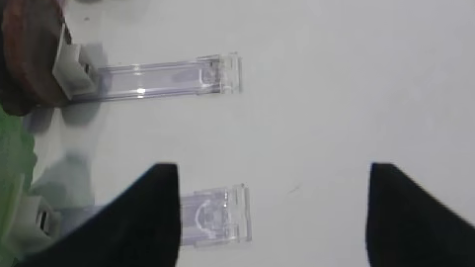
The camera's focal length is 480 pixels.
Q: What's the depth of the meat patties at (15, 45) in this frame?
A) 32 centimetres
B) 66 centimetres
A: A) 32 centimetres
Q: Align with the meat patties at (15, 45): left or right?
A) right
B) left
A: B) left
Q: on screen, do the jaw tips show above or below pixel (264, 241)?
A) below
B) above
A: B) above
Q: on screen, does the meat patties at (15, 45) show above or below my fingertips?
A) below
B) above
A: B) above
